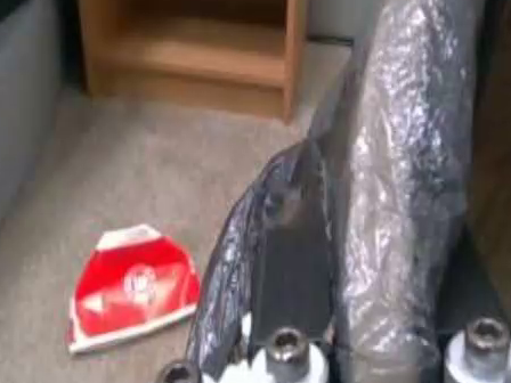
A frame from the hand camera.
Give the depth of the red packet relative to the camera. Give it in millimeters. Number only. 683
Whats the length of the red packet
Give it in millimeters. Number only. 146
